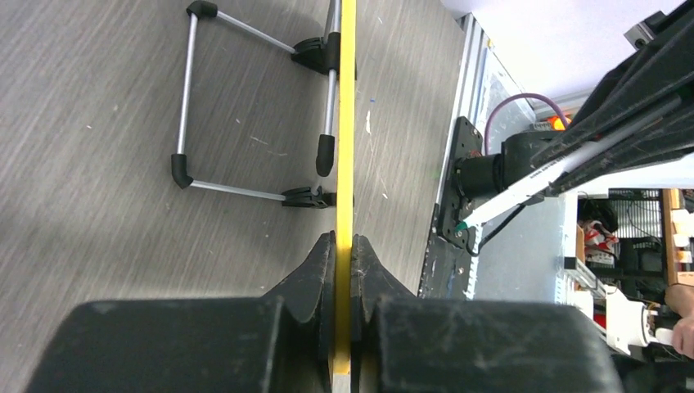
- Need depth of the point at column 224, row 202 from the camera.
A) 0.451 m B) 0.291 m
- B) 0.291 m
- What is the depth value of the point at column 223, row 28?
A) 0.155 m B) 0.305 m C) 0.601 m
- B) 0.305 m
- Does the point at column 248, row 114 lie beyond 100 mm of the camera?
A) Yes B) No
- A) Yes
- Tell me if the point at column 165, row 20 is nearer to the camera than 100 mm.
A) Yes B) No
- B) No
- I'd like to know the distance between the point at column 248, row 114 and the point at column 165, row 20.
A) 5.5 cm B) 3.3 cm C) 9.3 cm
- C) 9.3 cm
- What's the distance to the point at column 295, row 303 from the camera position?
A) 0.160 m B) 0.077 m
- B) 0.077 m
